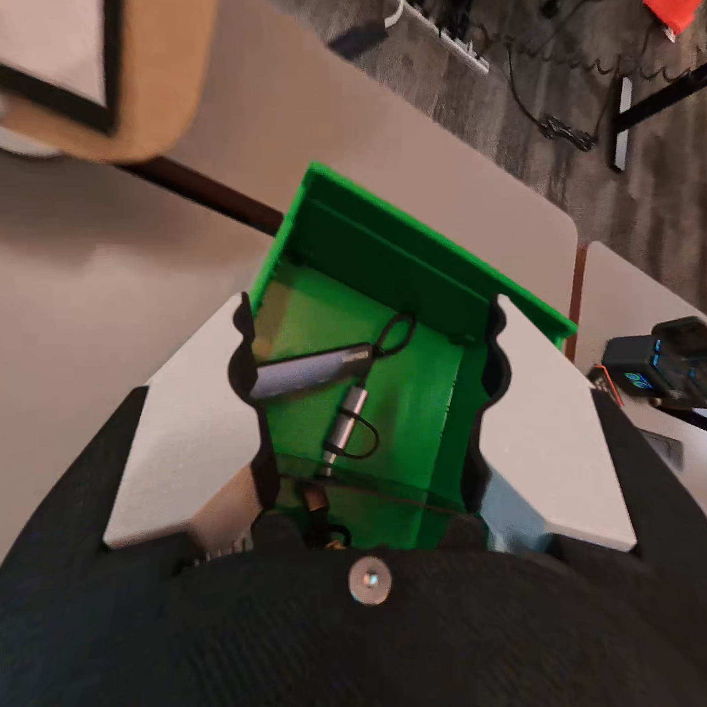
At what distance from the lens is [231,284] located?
0.26m

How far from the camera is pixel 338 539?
0.27m

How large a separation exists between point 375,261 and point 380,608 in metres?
0.22

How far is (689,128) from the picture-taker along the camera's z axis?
81.17 inches

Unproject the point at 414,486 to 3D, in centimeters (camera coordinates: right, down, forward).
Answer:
(5.1, 10.5, 30.9)

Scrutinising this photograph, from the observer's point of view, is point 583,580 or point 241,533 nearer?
point 583,580

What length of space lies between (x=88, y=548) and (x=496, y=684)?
60mm

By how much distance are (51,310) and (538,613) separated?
0.27 meters

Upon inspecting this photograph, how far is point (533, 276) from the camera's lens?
0.38 meters

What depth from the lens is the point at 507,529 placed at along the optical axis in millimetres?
70

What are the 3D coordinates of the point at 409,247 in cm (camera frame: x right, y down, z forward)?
(3.5, -6.8, 22.1)

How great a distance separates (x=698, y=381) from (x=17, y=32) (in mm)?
618

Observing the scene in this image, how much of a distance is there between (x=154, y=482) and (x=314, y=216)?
18.1 cm

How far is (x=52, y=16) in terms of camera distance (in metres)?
0.11

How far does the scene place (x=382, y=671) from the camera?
45 mm

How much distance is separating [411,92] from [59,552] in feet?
4.96

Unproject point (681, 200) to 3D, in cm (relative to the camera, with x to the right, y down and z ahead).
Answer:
(190.2, -90.1, 197.1)

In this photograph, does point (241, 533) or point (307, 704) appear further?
point (241, 533)

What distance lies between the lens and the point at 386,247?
0.734 ft

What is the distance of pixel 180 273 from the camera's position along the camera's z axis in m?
0.24
